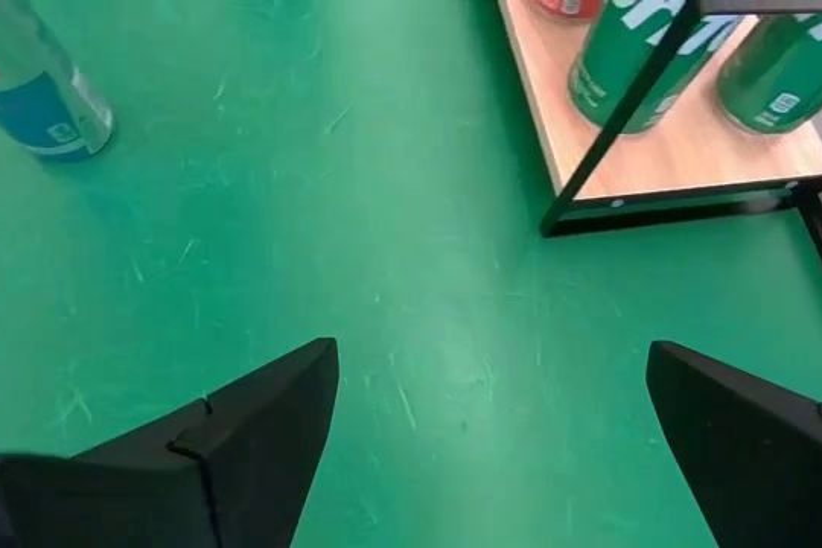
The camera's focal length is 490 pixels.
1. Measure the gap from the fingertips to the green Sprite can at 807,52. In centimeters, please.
Roughly 29.2 cm
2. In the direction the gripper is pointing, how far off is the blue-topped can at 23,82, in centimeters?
Roughly 17.4 cm
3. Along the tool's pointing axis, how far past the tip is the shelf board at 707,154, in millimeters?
Roughly 231 mm
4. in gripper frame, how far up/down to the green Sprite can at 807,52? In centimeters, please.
7.7 cm up
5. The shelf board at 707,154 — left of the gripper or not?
No
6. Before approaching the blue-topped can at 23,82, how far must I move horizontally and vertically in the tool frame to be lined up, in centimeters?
23.2 cm left and 6.0 cm up
